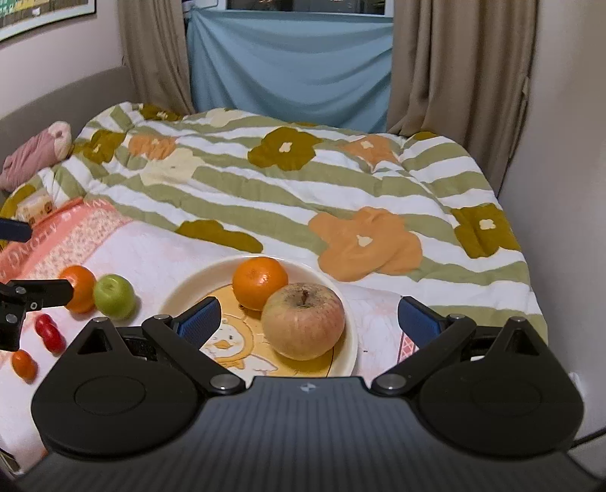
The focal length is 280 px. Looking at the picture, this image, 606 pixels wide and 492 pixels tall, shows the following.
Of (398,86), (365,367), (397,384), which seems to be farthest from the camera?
(398,86)

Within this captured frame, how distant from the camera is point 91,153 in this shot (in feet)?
2.861

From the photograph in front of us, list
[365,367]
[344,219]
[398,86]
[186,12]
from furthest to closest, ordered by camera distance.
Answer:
1. [186,12]
2. [398,86]
3. [344,219]
4. [365,367]

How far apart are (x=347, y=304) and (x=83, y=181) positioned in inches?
42.70

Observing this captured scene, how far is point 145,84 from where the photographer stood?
1.341 m

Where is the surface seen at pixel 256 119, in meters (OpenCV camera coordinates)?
(-0.206, -0.478, 1.101)

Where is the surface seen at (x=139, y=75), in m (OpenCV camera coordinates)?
(-1.021, -0.969, 1.305)

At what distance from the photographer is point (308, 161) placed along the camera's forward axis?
2.781 ft

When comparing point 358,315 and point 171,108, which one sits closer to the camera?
point 358,315

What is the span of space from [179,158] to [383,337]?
94.9cm

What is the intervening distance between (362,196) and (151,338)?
72.7cm

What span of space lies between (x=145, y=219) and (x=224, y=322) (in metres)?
0.602

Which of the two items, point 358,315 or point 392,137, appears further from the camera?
point 392,137

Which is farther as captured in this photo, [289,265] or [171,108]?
[171,108]

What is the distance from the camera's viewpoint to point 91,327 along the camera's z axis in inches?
2.77

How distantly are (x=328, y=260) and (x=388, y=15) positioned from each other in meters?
1.205

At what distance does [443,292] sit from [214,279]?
0.452 m

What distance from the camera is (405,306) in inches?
4.89

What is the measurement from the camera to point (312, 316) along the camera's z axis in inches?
8.69

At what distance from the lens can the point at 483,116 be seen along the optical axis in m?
0.990

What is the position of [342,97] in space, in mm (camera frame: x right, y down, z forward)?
(186, -694, 1315)

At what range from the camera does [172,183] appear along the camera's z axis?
2.775 ft

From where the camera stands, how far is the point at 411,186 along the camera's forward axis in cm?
76.2
